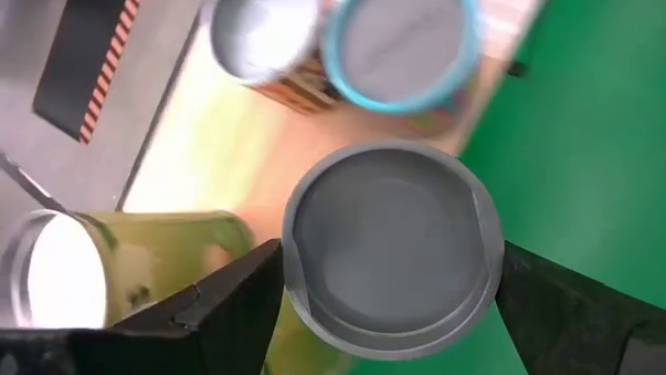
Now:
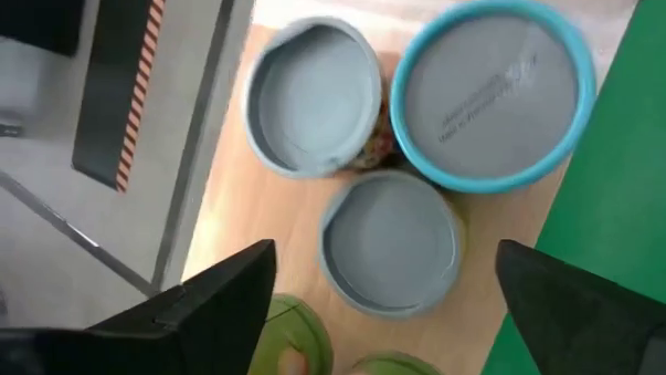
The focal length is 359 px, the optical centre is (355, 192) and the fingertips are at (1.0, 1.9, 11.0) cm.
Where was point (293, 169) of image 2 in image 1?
[239, 76]
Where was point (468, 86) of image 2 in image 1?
[389, 24]
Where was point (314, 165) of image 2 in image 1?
[259, 75]
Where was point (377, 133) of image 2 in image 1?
[316, 56]
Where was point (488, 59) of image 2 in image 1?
[404, 6]
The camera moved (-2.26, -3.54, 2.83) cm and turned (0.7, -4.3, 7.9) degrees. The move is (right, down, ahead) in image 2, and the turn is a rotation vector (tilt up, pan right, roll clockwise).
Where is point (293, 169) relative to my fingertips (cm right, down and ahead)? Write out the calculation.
Same point in image 1: (239, 76)
Lens distortion: small
With the camera's turn undone = (239, 76) rotated by (-0.7, 4.3, -7.9) degrees = (254, 98)
Disparity in y = 98 - 169 = -71 px
Pixels from centre = 98 - 192 = -94 px
Depth = (focal length · move down - pixels from centre · move ahead) / disparity = (359 · (-3.54) - (-94) · 2.83) / (-71) = (-1270.86 - (-266.02)) / (-71) = -1004.84 / (-71) = 14.2 cm
Right of the camera = (x - centre x) · depth / focal length = (293 - 355) · 14.2 / 359 = -2.5 cm
Down from the camera = (y - centre y) · depth / focal length = (169 - 192) · 14.2 / 359 = -0.9 cm
From the fingertips = (right, down, depth) - fingertips = (-2.5, -0.9, 14.2) - (1.0, 1.9, 11.0) = (-3.5, -2.8, 3.2) cm
Between the fingers? no
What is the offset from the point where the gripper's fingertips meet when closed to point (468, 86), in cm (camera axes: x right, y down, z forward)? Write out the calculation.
Same point in image 1: (389, 24)
Lens distortion: small
With the camera's turn undone = (389, 24) rotated by (-0.7, 4.3, -7.9) degrees = (393, 23)
Disparity in x = 393 - 468 = -75 px
Pixels from centre = 393 - 355 = 38 px
Depth = (focal length · move right - pixels from centre · move ahead) / disparity = (359 · (-2.26) - 38 · 2.83) / (-75) = (-811.34 - 107.54) / (-75) = -918.88 / (-75) = 12.3 cm
Right of the camera = (x - centre x) · depth / focal length = (468 - 355) · 12.3 / 359 = 3.9 cm
Down from the camera = (y - centre y) · depth / focal length = (86 - 192) · 12.3 / 359 = -3.6 cm
From the fingertips = (right, down, depth) - fingertips = (3.9, -3.6, 12.3) - (1.0, 1.9, 11.0) = (2.9, -5.5, 1.3) cm
Between the fingers? no
